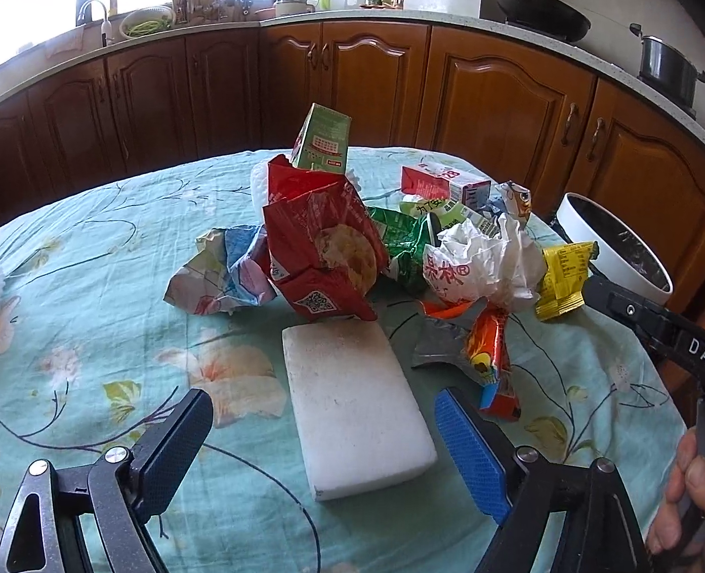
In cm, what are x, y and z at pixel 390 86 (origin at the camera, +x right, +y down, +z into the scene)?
(13.1, -61.6, 81.7)

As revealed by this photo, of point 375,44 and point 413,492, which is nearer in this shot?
point 413,492

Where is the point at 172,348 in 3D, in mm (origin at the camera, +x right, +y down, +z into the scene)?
(-103, 35, 156)

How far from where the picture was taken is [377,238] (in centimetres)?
17.0

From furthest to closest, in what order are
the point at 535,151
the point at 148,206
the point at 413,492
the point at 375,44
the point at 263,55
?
the point at 263,55 > the point at 375,44 > the point at 535,151 > the point at 148,206 > the point at 413,492

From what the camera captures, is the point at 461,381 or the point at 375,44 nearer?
the point at 461,381

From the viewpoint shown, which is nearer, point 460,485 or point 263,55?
point 460,485

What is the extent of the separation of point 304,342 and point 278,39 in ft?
4.68

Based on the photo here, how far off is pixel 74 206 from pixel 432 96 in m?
0.86

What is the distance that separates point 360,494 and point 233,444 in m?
0.06

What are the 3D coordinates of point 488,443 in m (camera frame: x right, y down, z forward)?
(0.040, 0.044, 0.075)

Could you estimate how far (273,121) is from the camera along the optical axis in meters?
1.31

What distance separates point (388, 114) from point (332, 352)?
0.95 m

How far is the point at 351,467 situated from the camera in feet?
0.32

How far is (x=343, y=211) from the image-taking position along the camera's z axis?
15.0cm

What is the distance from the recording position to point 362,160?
37.9 centimetres

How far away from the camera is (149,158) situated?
108.4cm

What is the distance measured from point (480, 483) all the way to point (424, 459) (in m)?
0.04

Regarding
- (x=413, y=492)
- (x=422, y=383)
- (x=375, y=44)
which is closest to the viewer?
(x=413, y=492)

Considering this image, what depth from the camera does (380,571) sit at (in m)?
0.09

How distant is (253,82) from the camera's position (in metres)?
1.21

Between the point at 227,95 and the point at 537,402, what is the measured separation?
1.54 m

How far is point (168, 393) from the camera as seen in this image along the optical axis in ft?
0.44
